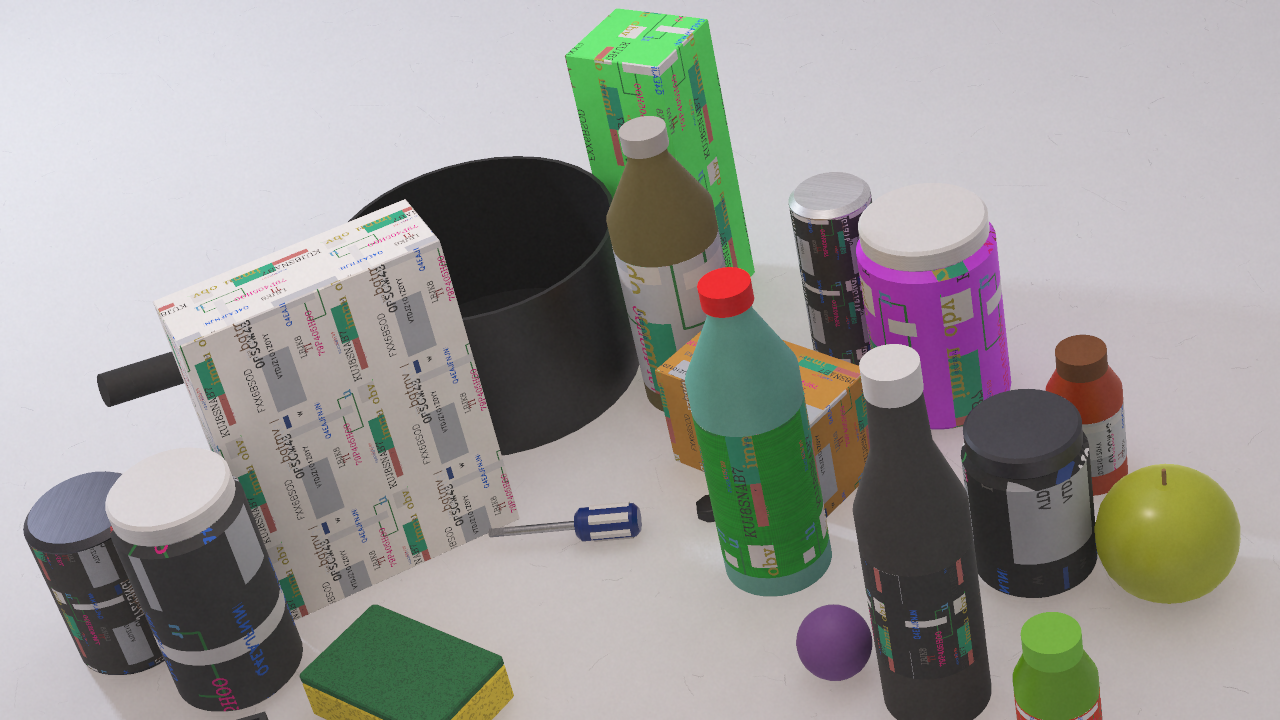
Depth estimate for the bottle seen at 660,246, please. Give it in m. about 1.35 m
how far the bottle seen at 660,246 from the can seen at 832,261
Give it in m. about 0.11 m
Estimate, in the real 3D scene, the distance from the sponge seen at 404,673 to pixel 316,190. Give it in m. about 0.64 m
